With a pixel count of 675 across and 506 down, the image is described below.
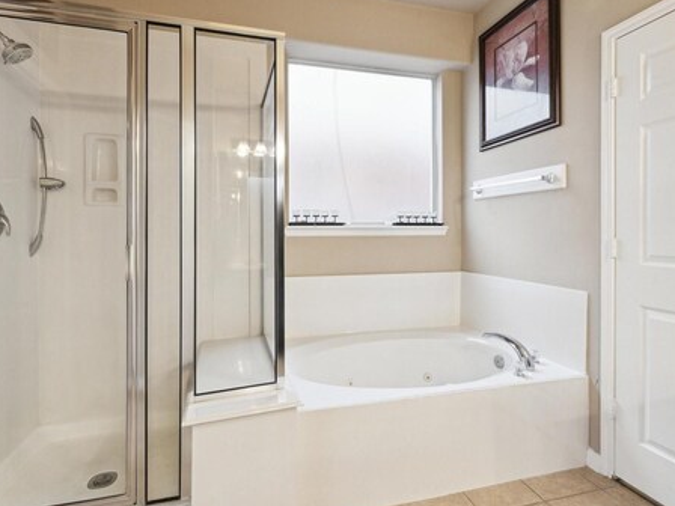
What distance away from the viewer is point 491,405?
1826 millimetres

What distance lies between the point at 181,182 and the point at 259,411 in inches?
37.9

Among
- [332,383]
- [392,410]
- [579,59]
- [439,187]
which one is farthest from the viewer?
[439,187]

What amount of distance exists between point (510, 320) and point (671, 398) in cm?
87

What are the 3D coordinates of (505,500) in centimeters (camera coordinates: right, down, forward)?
(69, 102, 174)

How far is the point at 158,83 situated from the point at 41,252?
1.03 metres

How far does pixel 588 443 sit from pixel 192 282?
1977mm

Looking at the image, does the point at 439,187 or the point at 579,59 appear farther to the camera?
the point at 439,187

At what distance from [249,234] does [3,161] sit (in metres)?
1.10

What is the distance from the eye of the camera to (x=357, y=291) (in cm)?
269

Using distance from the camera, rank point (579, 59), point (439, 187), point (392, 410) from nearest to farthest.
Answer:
1. point (392, 410)
2. point (579, 59)
3. point (439, 187)

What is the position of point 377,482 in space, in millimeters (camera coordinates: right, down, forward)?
(158, 916, 1673)

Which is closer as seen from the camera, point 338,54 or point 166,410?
point 166,410

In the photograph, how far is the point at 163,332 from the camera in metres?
1.72

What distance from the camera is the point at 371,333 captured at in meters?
2.69

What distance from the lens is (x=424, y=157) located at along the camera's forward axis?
2.94m

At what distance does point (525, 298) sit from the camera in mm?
2332

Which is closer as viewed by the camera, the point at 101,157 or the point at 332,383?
the point at 101,157

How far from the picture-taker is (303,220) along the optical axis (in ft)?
8.55

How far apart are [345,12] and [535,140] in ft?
4.53

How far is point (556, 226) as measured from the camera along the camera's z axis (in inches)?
83.6

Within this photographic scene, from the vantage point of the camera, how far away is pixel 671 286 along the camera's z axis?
5.34ft

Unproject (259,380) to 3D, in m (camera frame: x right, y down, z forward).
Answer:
(-0.31, 0.51, 1.65)
